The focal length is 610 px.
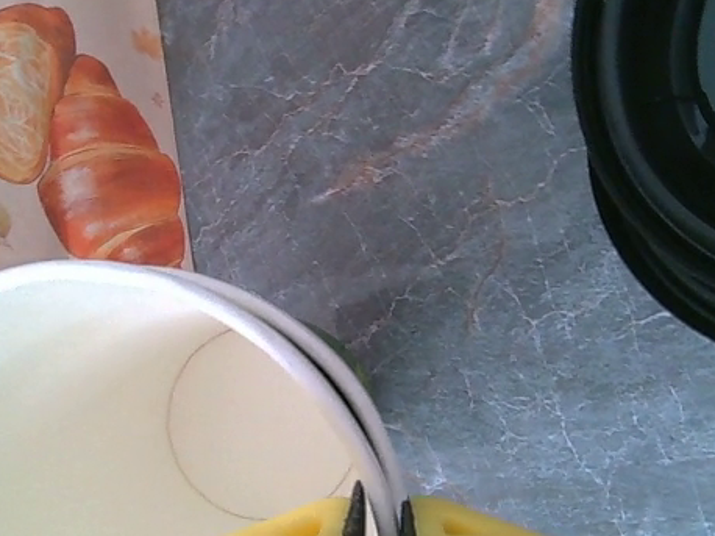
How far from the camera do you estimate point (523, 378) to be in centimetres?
16.7

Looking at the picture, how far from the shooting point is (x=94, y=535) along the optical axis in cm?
13.4

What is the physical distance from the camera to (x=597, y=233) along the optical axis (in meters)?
0.150

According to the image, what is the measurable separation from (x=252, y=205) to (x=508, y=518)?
0.475ft

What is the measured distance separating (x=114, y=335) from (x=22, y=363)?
0.059 ft

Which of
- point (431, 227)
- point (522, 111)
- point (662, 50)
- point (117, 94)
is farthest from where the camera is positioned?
point (117, 94)

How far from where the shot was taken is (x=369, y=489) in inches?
3.26

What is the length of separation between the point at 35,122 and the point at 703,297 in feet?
0.718

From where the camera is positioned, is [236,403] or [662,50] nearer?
[662,50]

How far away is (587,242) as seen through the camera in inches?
5.97

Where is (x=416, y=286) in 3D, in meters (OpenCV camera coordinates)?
(0.018, 0.006, 0.190)

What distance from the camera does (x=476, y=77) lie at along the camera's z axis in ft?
0.555

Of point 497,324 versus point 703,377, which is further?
point 497,324

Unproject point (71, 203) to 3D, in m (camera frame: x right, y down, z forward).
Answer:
(-0.106, -0.024, 0.230)

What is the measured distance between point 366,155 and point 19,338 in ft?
0.391

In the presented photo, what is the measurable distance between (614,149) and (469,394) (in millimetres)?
93

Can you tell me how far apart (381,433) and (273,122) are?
0.159 m

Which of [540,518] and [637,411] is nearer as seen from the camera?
[637,411]

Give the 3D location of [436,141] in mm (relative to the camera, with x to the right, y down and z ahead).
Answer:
(23, -37, 180)

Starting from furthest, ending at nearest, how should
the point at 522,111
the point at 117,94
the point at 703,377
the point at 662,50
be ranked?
1. the point at 117,94
2. the point at 522,111
3. the point at 703,377
4. the point at 662,50

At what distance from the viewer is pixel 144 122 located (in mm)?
257

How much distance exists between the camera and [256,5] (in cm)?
22.7

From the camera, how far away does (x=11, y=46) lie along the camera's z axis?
21.7 cm
